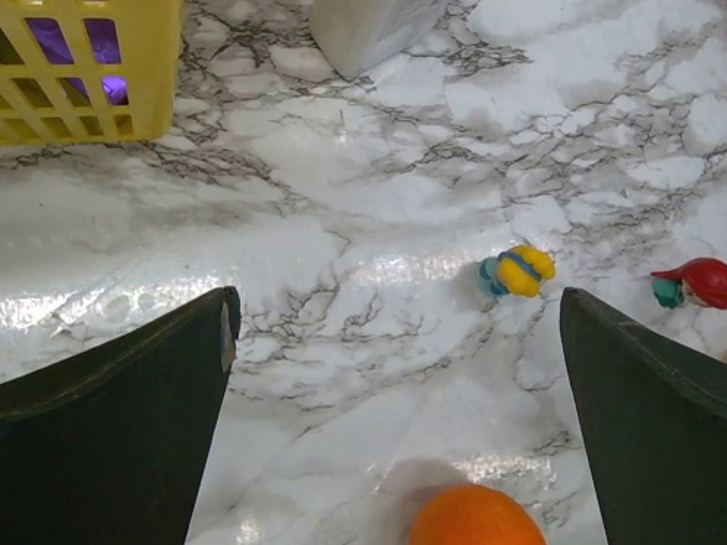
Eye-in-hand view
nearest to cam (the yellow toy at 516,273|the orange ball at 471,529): The orange ball
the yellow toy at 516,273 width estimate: 0.027 m
